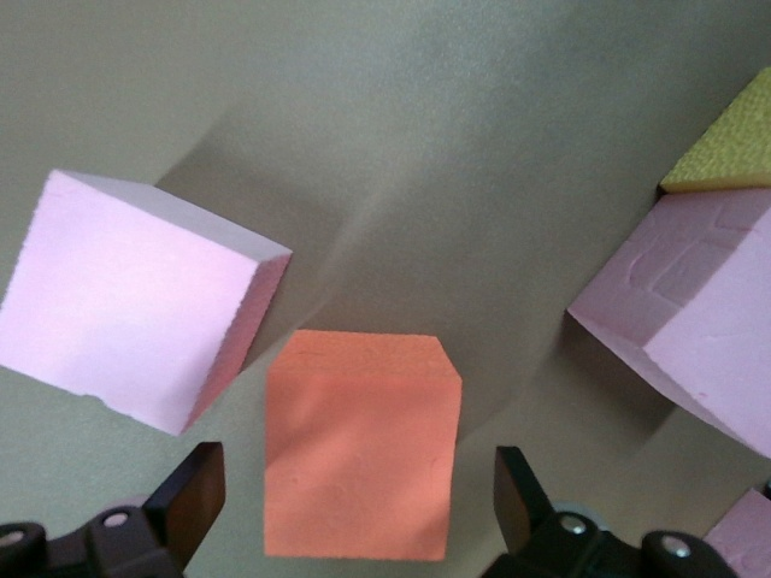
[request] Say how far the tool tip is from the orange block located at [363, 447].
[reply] 2.6 centimeters.
